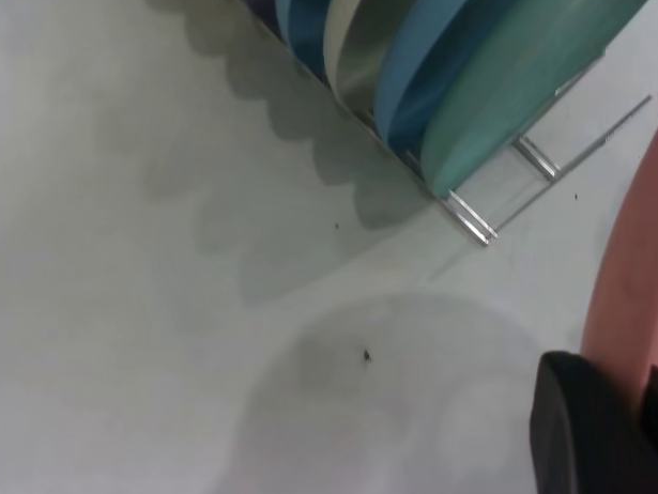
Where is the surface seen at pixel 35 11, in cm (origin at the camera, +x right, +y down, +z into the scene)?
(-16.2, -13.1, 37.0)

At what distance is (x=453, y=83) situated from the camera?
0.983 ft

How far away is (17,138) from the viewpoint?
0.336 meters

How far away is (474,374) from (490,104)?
0.499 ft

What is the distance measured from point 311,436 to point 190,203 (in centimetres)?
13.7

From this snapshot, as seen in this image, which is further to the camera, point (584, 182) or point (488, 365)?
point (584, 182)

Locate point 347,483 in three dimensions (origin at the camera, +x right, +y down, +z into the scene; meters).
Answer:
(0.009, 0.114, 0.316)

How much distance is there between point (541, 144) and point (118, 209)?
0.286 meters

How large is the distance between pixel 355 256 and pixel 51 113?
0.177 metres

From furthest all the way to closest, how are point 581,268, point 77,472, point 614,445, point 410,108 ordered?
point 581,268, point 410,108, point 77,472, point 614,445

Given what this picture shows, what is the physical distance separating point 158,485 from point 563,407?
22.8 cm

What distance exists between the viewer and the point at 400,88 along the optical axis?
304 mm

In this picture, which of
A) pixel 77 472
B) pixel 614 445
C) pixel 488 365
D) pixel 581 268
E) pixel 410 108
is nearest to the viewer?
pixel 614 445

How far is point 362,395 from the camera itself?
33.7cm

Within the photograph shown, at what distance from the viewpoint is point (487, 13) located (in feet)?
0.935

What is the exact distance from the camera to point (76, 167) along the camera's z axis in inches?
13.35

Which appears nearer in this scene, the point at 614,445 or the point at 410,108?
the point at 614,445

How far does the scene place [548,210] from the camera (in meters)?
0.431

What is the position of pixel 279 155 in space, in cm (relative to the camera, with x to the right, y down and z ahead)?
(-2.9, -5.3, 38.2)

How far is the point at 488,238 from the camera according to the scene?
406 mm

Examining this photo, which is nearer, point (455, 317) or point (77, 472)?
point (77, 472)

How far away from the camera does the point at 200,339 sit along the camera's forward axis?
1.058 feet

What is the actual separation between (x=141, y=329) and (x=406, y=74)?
0.172 meters
